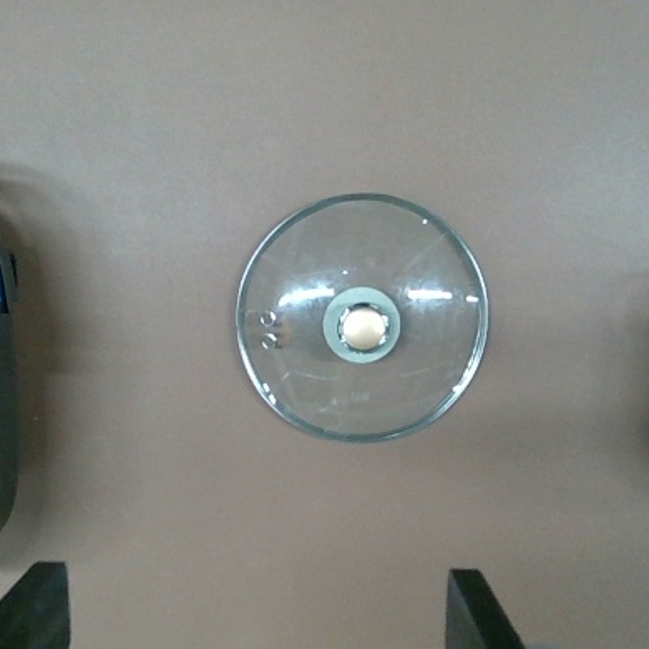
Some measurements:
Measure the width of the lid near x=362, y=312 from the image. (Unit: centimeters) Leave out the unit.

24.2

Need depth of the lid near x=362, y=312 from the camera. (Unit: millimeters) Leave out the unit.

567

